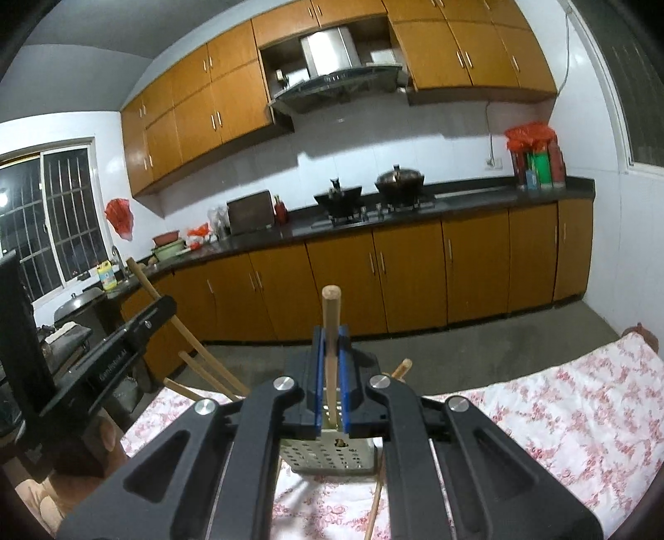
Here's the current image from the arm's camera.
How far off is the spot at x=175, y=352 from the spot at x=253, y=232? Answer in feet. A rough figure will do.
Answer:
4 ft
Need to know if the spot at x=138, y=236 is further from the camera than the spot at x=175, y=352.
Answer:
yes
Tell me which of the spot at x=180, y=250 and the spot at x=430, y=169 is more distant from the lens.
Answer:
the spot at x=180, y=250
